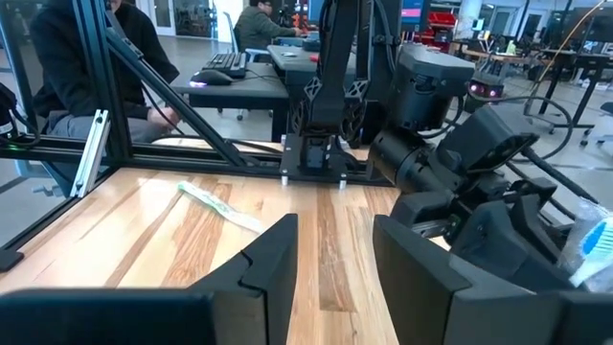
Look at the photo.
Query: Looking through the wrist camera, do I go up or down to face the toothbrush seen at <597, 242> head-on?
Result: down
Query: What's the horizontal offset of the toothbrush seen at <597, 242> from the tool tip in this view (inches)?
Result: 7.4 inches right
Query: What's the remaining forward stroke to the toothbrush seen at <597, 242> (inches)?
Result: 3.3 inches
